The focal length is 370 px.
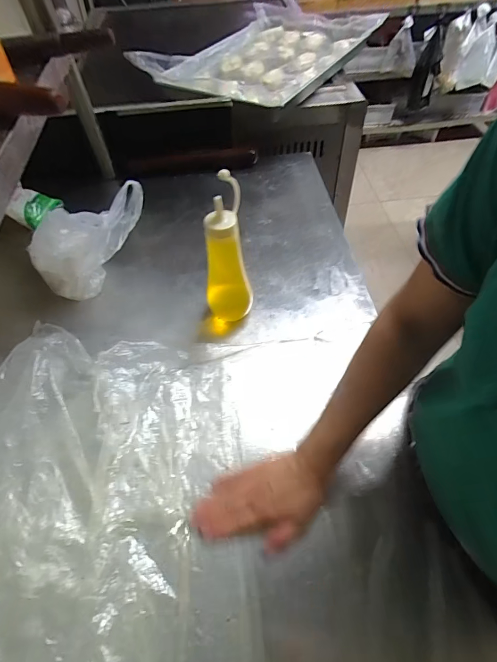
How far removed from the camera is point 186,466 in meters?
0.502

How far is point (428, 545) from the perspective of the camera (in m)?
0.446

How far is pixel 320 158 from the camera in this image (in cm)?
106.5

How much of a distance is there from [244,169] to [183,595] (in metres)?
0.892

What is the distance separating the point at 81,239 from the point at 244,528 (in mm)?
515

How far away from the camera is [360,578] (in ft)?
1.429

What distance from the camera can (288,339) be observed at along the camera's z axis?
2.045 feet

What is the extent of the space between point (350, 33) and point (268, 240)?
94.8 cm

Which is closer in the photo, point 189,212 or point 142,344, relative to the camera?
point 142,344

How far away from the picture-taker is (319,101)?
3.251ft

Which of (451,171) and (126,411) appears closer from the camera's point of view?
(126,411)

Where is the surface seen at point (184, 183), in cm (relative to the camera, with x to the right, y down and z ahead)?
(-16.8, -38.6, 96.0)

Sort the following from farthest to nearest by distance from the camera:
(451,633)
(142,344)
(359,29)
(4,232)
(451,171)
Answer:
(451,171) → (359,29) → (4,232) → (142,344) → (451,633)

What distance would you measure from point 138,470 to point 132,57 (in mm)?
1082

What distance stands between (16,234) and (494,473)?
1.052 meters

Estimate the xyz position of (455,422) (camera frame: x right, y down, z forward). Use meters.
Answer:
(0.150, 0.066, 0.266)

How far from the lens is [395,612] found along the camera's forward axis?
418mm

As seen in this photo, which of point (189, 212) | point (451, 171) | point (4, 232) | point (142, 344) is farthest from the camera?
point (451, 171)

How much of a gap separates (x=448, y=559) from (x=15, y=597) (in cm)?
48.8

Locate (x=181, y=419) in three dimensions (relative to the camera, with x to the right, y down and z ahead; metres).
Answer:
(-0.099, 0.130, 0.542)

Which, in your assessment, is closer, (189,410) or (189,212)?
(189,410)

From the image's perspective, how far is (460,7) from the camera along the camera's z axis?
1.922 m

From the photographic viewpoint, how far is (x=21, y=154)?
520 mm
